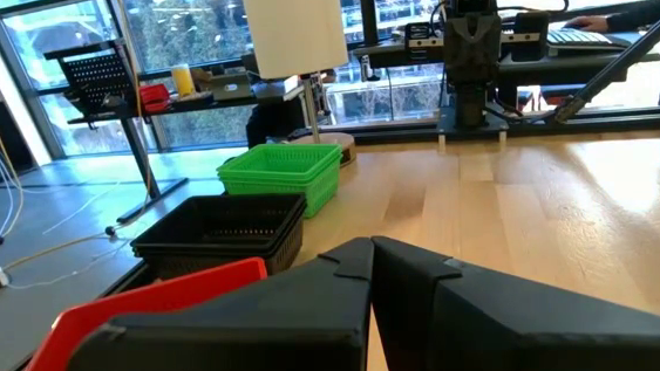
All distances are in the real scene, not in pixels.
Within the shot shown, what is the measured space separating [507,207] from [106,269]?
7.590 feet

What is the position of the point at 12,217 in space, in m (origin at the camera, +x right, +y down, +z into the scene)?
(-2.659, 0.266, 3.187)

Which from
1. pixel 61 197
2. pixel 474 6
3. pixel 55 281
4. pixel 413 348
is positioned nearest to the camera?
pixel 413 348

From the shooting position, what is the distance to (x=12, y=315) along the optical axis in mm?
1887

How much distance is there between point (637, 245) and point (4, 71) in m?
5.89

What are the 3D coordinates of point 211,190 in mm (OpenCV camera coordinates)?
(-973, 39, 3143)

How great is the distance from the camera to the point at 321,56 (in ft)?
2.05

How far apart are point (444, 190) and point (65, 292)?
7.281ft

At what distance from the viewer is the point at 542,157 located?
60.3cm

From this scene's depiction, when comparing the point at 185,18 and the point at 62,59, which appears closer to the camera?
the point at 62,59

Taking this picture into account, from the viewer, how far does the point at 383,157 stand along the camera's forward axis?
712 millimetres

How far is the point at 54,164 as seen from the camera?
4.64 meters

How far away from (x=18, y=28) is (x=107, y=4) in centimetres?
163.4

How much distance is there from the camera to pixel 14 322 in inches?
72.16

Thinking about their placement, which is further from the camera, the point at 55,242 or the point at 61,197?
the point at 61,197

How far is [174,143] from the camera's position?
4.42m

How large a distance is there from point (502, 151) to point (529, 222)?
0.26 metres

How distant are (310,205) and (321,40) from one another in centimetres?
28.3

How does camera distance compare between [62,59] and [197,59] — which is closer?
[62,59]

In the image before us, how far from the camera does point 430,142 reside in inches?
29.71

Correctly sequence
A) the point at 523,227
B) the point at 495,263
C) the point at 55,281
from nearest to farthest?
the point at 495,263
the point at 523,227
the point at 55,281

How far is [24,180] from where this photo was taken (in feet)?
13.74

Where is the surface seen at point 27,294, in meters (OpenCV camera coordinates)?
(-1.635, 0.590, 2.053)
